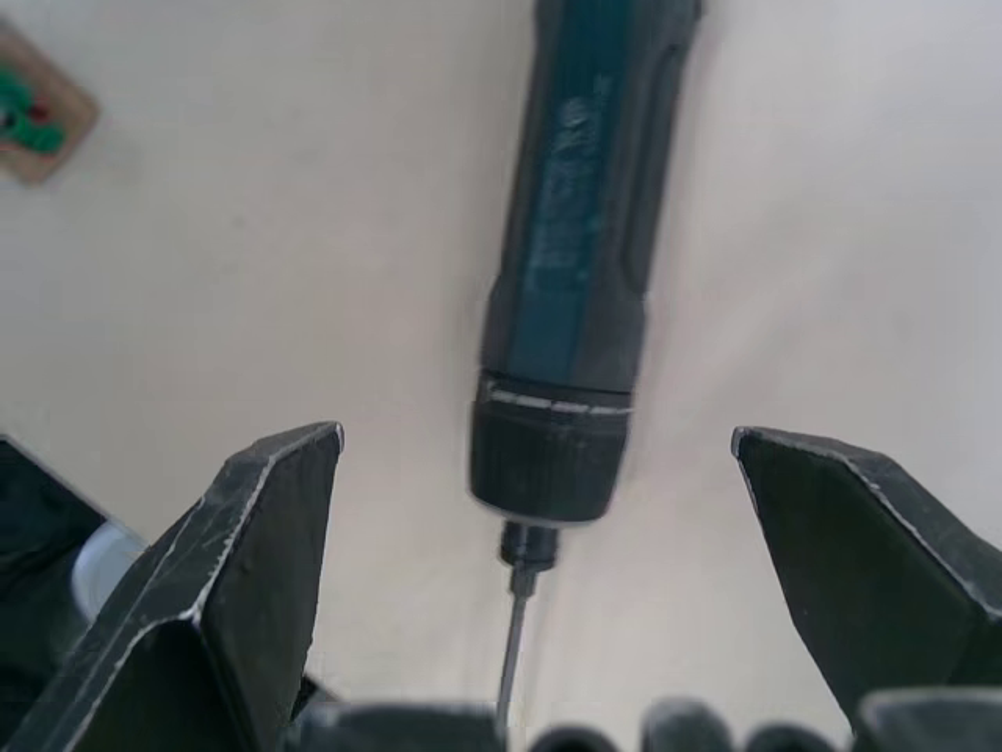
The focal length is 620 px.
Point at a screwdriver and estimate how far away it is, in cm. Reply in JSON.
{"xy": [561, 343], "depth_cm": 14.0}
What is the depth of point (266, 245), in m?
0.173
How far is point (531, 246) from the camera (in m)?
0.140
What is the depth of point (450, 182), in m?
0.167
